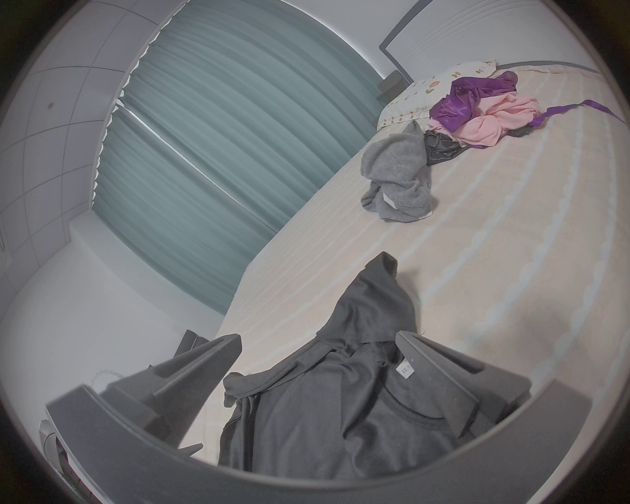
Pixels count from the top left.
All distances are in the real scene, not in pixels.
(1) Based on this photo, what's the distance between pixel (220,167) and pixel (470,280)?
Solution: 1.715m
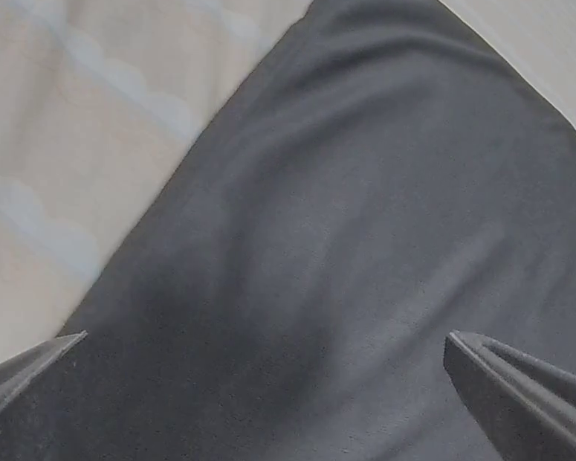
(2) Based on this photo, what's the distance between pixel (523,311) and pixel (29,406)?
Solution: 0.273m
